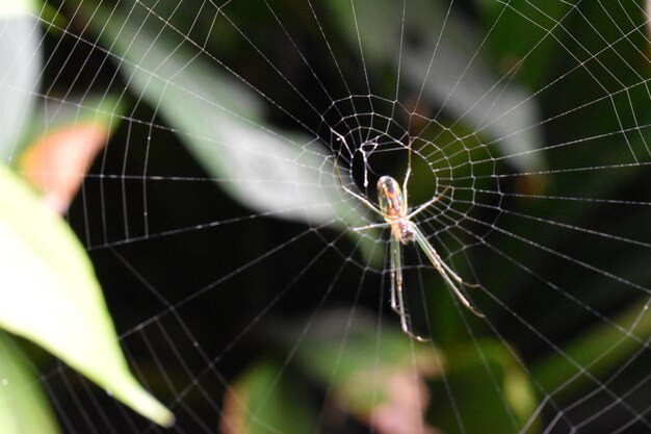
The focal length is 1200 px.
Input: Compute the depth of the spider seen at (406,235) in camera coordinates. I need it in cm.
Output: 13.8 cm
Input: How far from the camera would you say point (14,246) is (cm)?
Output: 10.6 cm
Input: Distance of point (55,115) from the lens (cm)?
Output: 13.0 cm
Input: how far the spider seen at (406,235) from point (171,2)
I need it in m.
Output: 0.037 m
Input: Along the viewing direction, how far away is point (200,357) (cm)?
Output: 14.2 cm
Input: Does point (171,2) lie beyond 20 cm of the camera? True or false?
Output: false
